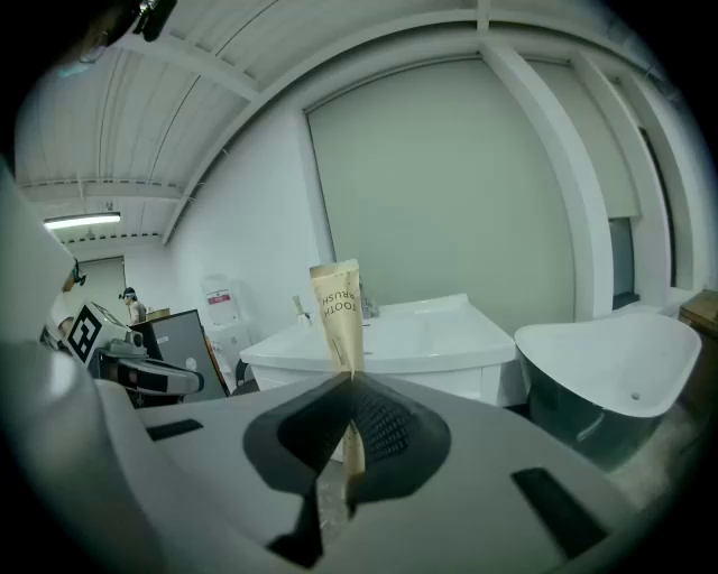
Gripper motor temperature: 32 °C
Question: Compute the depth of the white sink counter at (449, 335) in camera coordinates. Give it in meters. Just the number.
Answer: 0.506

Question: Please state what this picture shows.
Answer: The picture shows a gripper holding a beige toothbrush packet in front of a white sink, with a bathtub to the right.

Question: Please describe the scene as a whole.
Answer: This is a wide-angle view of a bright room with white walls, a beamed white ceiling and pale blinds over the windows. Dark gripper fingers hold a beige packet in the foreground, with a white sink behind it and a bathtub with a dark exterior on the right. On the left, a person is visible in the background near some equipment bearing a black-and-white square marker.

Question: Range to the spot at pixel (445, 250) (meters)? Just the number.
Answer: 0.893

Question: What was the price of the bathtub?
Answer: The price cannot be determined from the photo.

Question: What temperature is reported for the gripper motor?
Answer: 32 °C

